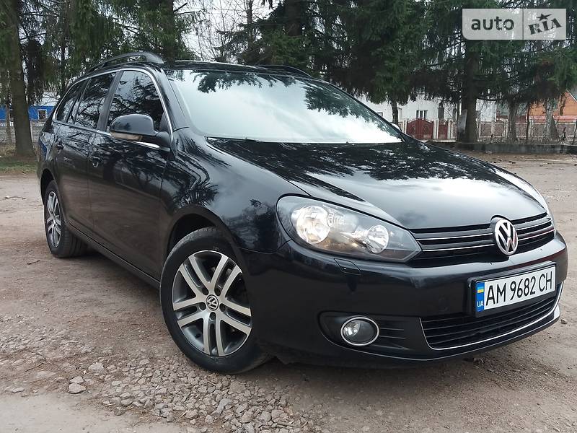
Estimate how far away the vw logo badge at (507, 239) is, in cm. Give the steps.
Edges: (502, 218), (509, 255)
Physical size ≈ 14.9 cm
Apparent size = √((509 − 502)² + (255 − 218)²) = 38 px
Focal length ≈ 470 px
Distance = focal length × physical size / apparent size = 470 × 14.9 / 38 = 184.3 cm
